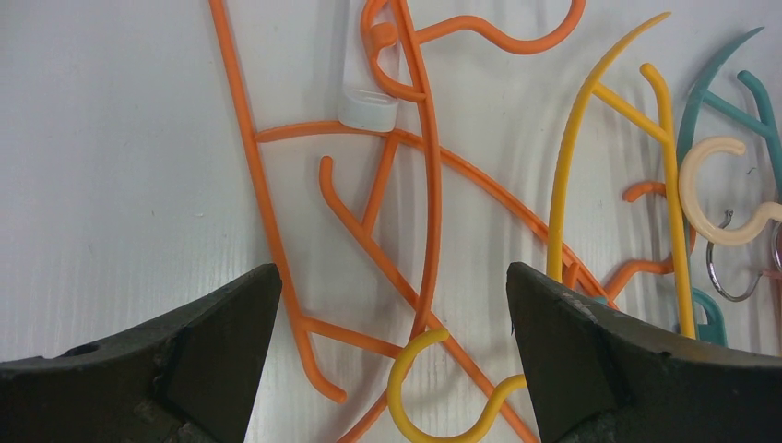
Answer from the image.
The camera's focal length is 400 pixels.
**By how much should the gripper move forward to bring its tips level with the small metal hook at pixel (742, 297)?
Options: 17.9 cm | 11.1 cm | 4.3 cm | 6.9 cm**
4.3 cm

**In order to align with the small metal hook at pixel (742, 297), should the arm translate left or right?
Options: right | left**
right

